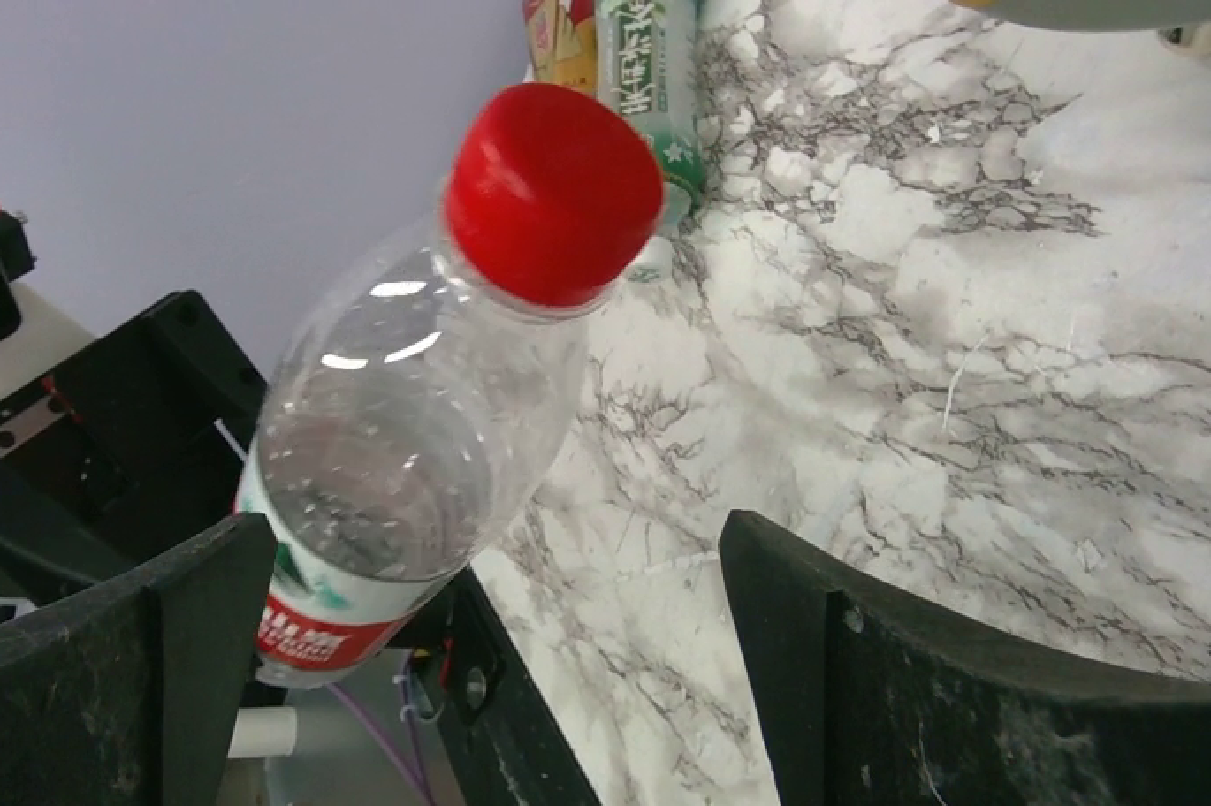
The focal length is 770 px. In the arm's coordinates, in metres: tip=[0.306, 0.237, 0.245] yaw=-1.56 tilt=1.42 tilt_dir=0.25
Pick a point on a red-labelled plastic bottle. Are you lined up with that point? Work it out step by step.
Red-labelled plastic bottle: at (430, 372)
Going straight down, the gripper lands at: (1068, 619)
Gap right in the picture ≈ 0.011 m, ignoring height (the point only appears left of the landing spot because of the viewpoint)
Gap up in the picture ≈ 0.023 m
Picture right, in the arm's axes = (cos(yaw), sin(yaw)) = (cos(-1.56), sin(-1.56)) = (0.011, -1.000)
Picture up, in the arm's axes = (-sin(yaw), cos(yaw)) = (1.000, 0.011)
Move = gap right · picture right + gap up · picture up = 0.011 · (0.011, -1.000) + 0.023 · (1.000, 0.011) = (0.023, -0.011) m
Target = tip + move = (0.306, 0.237) + (0.023, -0.011) = (0.329, 0.226) m
Distance to move = √(0.023² + (-0.011)²) = 0.025 m
Lined up (within 0.02 m)? 0.025 ≥ 0.02, so no
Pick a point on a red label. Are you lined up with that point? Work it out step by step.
Red label: at (320, 646)
Going straight down, the gripper lands at: (1068, 619)
Gap right in the picture ≈ -0.091 m
Gap up in the picture ≈ -0.013 m
Picture right, in the arm's axes = (cos(yaw), sin(yaw)) = (cos(-1.56), sin(-1.56)) = (0.011, -1.000)
Picture up, in the arm's axes = (-sin(yaw), cos(yaw)) = (1.000, 0.011)
Move = gap right · picture right + gap up · picture up = -0.091 · (0.011, -1.000) + (-0.013) · (1.000, 0.011) = (-0.014, 0.091) m
Target = tip + move = (0.306, 0.237) + (-0.014, 0.091) = (0.292, 0.328) m
Distance to move = √((-0.014)² + 0.091²) = 0.092 m
Lined up (within 0.02 m)? 0.092 ≥ 0.02, so no
